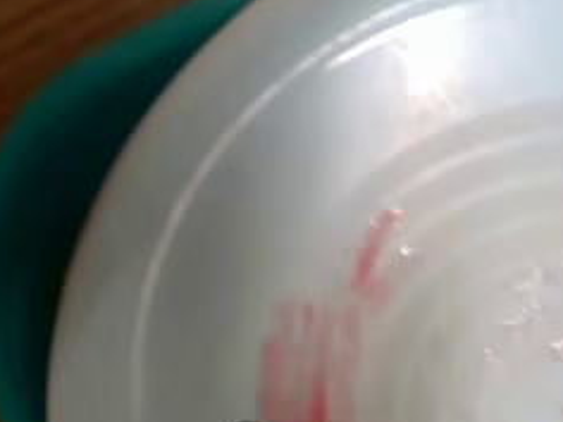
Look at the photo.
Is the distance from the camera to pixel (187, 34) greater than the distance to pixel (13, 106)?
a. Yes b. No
b
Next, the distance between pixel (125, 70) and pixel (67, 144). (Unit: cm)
1.7 centimetres.
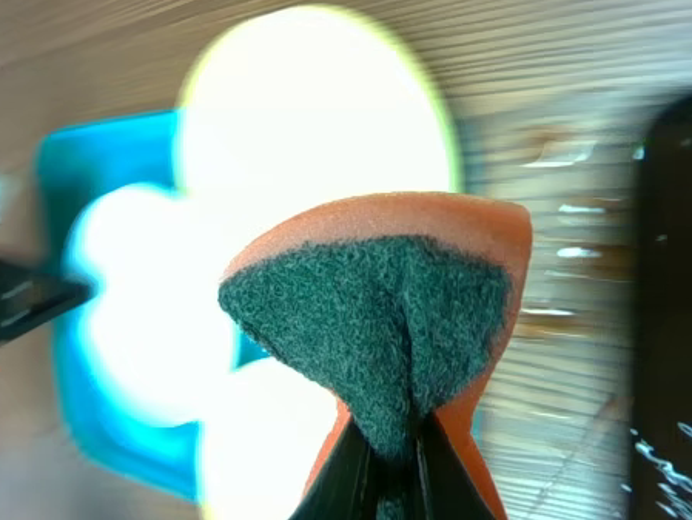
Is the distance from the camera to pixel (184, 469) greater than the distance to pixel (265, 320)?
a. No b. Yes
b
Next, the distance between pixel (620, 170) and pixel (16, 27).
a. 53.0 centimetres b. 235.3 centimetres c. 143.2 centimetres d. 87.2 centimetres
a
